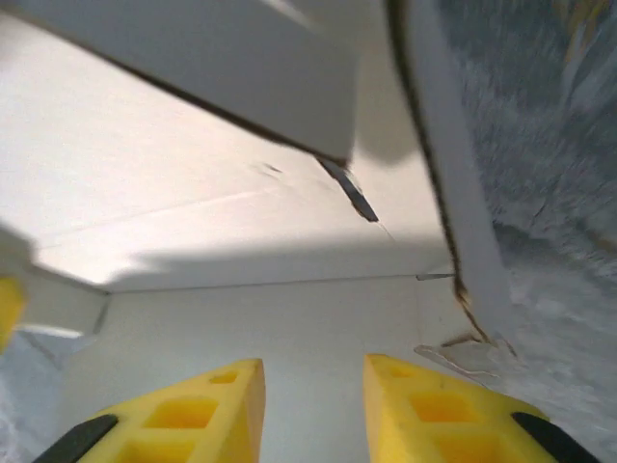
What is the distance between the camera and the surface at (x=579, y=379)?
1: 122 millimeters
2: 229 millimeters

1

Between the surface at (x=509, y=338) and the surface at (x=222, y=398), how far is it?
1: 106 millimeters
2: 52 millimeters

1

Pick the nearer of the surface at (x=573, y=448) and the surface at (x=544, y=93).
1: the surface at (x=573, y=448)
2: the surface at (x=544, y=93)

1

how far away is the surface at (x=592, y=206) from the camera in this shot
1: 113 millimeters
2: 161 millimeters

1

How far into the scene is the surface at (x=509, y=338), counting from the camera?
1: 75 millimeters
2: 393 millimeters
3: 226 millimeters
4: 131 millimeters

4

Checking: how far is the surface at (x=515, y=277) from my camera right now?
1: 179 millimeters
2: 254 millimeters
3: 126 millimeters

3

